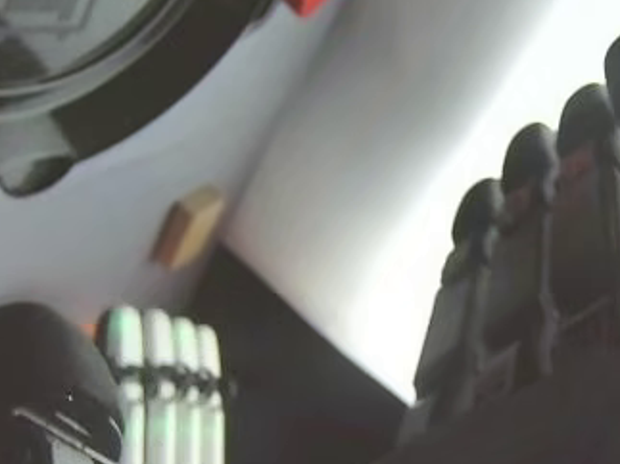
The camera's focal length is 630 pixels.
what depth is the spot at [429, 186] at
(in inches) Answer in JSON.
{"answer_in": 15.9}

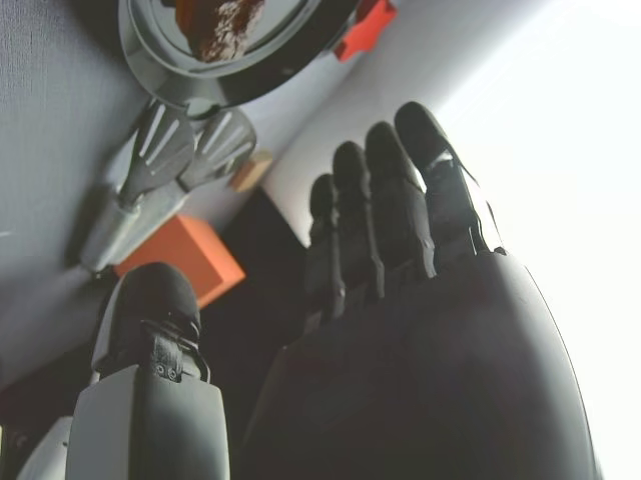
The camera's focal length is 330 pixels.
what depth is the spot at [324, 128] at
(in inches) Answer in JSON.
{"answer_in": 15.8}

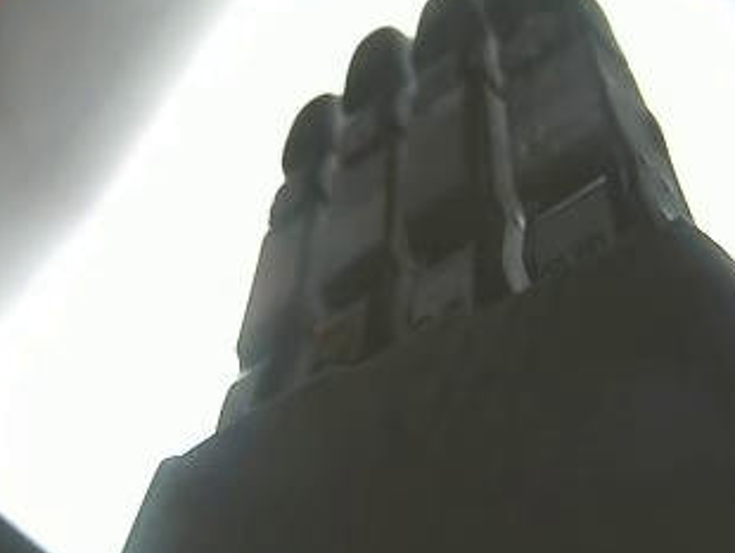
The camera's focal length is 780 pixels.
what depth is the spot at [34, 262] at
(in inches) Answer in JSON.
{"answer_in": 16.7}

